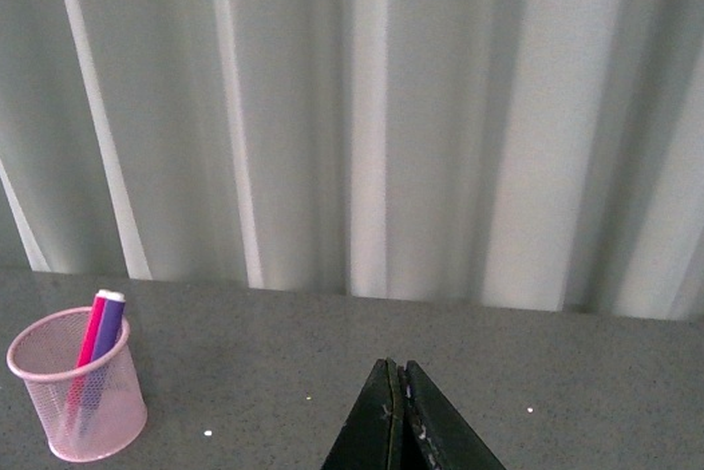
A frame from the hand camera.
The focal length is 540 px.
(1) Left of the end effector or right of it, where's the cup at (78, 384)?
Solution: Left.
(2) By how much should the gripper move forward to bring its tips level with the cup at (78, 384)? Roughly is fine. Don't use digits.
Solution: Two hundred sixteen millimetres.
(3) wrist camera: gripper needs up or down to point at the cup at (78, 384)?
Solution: Down.
